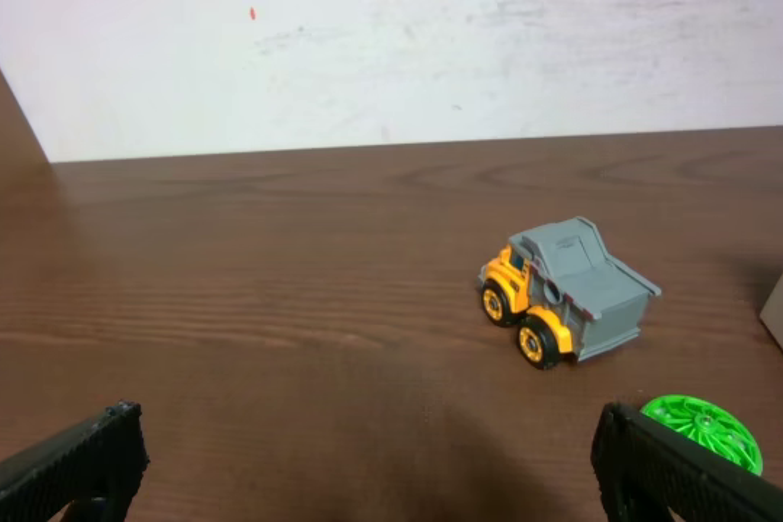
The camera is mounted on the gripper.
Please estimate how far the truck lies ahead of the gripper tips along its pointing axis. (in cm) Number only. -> 16.1
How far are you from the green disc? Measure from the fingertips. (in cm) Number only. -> 22.2
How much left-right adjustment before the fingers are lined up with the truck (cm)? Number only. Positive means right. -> 11.5
